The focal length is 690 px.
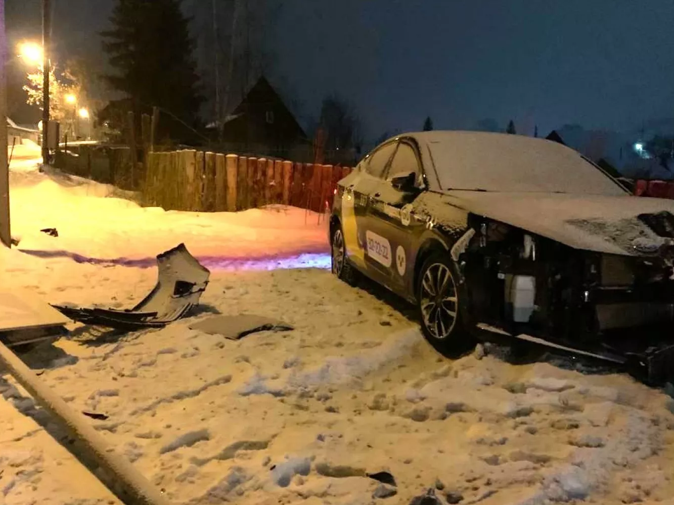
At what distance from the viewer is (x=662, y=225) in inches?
171

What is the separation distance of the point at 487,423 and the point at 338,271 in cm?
401

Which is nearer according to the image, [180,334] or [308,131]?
[180,334]

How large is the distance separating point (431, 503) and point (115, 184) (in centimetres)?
2166

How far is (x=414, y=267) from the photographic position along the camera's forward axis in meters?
5.59

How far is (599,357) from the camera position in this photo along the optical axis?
13.7ft

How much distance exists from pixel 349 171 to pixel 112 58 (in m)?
36.3

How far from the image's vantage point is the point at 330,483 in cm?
334

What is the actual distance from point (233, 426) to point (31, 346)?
6.74 feet

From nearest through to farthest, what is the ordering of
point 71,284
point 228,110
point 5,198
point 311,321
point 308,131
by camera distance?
point 311,321 → point 71,284 → point 5,198 → point 228,110 → point 308,131

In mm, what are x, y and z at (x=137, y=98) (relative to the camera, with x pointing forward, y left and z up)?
(43057, 12428, 9634)

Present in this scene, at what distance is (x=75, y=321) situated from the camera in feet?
18.6

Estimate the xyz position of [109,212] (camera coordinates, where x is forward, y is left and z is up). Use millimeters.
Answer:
(14201, 4673, 827)

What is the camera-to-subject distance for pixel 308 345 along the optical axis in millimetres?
5392

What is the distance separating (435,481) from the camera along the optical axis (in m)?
3.38

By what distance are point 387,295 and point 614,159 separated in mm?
29326

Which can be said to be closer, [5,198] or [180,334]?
[180,334]

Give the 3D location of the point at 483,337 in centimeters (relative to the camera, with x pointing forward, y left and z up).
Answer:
(469, -99, -58)

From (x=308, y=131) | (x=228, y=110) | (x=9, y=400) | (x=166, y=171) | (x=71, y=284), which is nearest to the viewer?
(x=9, y=400)

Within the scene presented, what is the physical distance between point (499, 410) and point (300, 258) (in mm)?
5466

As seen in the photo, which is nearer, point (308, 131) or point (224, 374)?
point (224, 374)

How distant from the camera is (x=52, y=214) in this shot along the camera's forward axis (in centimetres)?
1311

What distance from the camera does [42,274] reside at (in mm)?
7618
